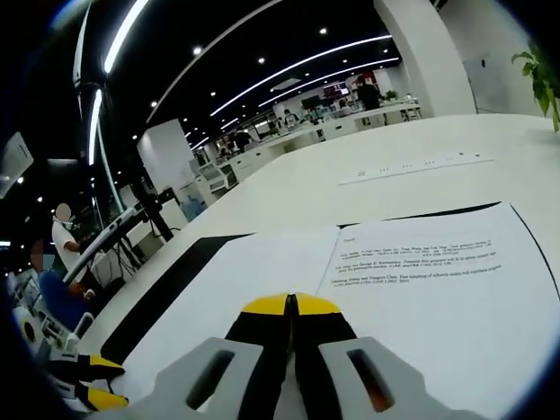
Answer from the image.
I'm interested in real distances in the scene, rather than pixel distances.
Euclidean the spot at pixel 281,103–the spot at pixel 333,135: 4.30m
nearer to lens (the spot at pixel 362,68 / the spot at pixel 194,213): The spot at pixel 194,213
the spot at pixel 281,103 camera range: 5.42m
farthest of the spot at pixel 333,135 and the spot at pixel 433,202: The spot at pixel 333,135
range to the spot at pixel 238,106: 5.25m
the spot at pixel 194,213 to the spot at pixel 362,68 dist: 6.48m
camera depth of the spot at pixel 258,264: 0.20m
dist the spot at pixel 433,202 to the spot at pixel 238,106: 6.21m
